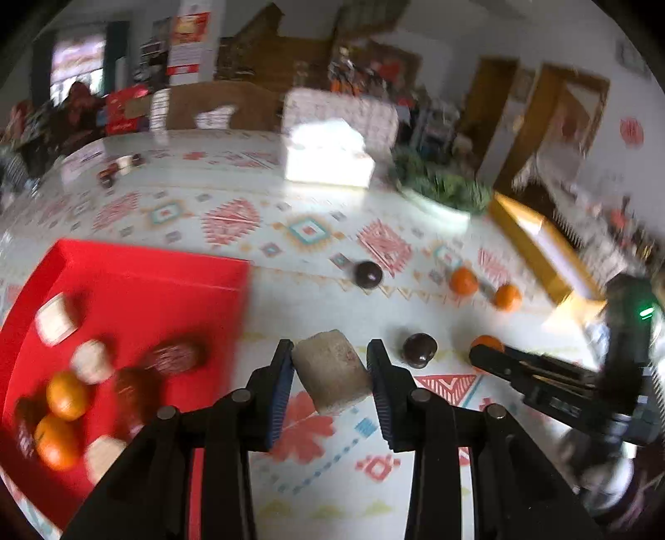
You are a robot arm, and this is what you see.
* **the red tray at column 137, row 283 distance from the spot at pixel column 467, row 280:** 12.8 in
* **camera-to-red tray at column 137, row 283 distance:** 7.1 in
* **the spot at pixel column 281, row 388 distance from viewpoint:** 3.5 in
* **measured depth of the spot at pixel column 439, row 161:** 128.9 in
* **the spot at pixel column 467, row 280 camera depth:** 9.7 in
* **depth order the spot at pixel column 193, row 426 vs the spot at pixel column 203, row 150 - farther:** the spot at pixel column 203, row 150
